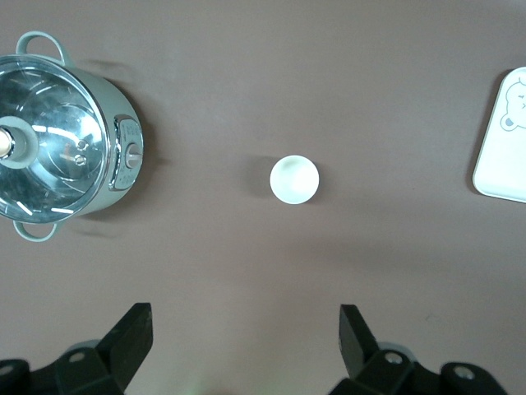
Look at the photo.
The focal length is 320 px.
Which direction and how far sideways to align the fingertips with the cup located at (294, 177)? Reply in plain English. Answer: Seen from the wrist camera, the cup located at (294, 177) is offset from the fingertips by 0.056 m to the right.
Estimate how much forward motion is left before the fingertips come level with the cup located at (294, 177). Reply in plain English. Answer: Along the tool axis, the cup located at (294, 177) sits beyond the tool tip by 0.357 m.
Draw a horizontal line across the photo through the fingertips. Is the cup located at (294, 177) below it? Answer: No.
